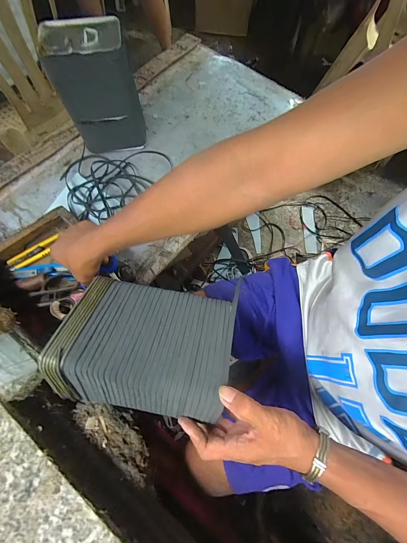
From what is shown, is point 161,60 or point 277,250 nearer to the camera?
point 161,60

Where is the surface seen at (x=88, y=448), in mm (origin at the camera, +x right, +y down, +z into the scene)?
(-170, 261, 359)

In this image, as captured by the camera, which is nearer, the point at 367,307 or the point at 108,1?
the point at 367,307

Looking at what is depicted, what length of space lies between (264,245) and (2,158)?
1.248m

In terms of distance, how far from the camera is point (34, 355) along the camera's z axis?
0.361m

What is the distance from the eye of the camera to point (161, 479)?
1.937 ft

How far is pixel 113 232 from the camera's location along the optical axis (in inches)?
13.17

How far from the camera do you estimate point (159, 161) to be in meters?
0.657

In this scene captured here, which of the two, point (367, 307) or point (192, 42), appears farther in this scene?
point (192, 42)

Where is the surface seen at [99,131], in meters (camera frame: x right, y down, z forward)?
(-0.256, -0.345, 0.603)

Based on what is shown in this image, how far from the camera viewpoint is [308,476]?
271 mm

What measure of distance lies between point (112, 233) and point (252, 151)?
0.208 meters

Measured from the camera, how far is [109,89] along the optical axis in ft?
1.738

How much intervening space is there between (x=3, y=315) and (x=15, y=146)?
718 millimetres

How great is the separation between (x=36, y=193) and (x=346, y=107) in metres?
0.695

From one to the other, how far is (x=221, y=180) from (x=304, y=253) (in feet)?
3.126

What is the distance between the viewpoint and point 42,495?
0.287 metres

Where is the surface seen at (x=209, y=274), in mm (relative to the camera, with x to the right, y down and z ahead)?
(28, 14, 1057)

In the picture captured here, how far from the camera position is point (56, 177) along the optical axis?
0.641 m

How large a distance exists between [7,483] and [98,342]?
0.188 m

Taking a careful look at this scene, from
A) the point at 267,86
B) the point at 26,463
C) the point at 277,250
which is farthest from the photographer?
the point at 277,250

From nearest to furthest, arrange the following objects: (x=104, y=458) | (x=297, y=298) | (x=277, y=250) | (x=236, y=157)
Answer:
(x=236, y=157), (x=104, y=458), (x=297, y=298), (x=277, y=250)

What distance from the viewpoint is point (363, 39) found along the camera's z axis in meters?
0.964
